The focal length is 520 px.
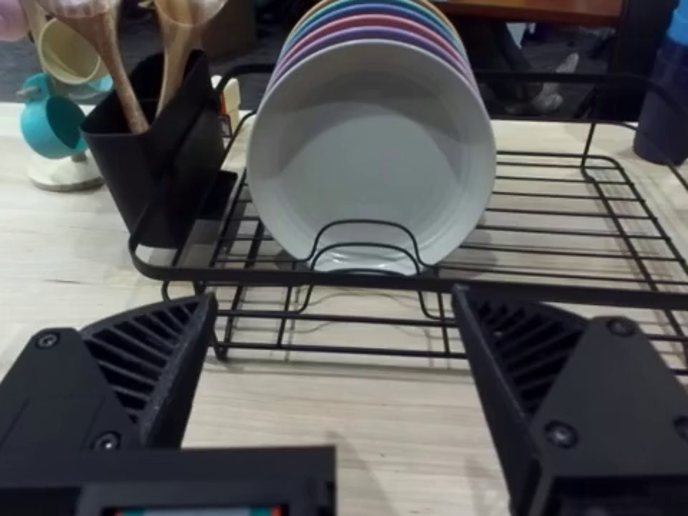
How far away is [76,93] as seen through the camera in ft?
1.558

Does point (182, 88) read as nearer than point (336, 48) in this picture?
No

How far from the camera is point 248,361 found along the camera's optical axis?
1.169ft

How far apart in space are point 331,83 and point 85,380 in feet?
0.916

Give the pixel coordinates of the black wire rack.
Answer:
(608, 215)

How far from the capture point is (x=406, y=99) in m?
0.365

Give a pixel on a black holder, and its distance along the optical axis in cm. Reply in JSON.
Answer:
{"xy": [156, 144], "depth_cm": 34.2}

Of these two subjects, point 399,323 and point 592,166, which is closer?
point 399,323

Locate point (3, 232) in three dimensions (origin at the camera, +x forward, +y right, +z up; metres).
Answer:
(0.456, -0.303, 0.022)

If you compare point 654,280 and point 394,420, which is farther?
point 654,280

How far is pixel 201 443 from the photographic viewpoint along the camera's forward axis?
312mm

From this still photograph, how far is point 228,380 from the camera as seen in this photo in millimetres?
345

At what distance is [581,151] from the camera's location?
58.5 centimetres

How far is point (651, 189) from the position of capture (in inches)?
20.76

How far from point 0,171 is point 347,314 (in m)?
0.409

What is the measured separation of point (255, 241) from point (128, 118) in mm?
141

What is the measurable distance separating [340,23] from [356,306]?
20.2 cm

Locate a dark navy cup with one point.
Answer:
(668, 116)

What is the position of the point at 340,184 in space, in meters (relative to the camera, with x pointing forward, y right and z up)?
(0.393, -0.003, 0.056)

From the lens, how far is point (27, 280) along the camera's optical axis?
0.412 metres
